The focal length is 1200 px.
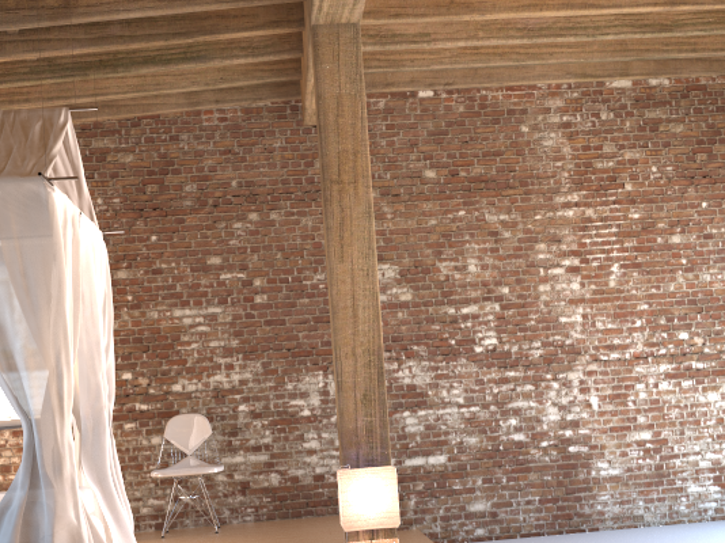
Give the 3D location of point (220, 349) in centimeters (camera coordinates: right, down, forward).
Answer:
(-112, 62, 954)

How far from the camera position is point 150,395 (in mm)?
9460

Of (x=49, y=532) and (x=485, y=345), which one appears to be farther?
(x=485, y=345)

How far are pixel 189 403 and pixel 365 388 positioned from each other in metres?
2.90

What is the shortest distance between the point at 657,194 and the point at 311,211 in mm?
2872

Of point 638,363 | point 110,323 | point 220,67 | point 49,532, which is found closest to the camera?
point 49,532

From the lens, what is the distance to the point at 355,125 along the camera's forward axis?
7.13 metres

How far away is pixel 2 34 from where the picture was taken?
788 cm

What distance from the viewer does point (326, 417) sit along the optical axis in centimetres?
953

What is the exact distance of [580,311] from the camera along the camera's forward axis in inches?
384

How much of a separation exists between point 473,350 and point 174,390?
2409mm

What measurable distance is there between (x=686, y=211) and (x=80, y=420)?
207 inches

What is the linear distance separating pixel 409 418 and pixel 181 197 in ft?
8.36

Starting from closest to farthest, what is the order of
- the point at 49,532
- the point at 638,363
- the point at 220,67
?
the point at 49,532, the point at 220,67, the point at 638,363

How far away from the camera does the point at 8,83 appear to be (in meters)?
8.44

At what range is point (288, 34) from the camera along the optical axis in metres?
8.61

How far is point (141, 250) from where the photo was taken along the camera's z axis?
9.59 m

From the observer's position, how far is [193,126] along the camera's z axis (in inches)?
383

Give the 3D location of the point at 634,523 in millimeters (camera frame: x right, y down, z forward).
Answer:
(2228, 2051, 9596)

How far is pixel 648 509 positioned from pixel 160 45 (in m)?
5.26

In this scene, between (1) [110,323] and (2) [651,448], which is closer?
(1) [110,323]

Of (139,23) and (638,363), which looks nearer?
(139,23)

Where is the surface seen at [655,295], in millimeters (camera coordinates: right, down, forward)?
(2418, 197, 9822)
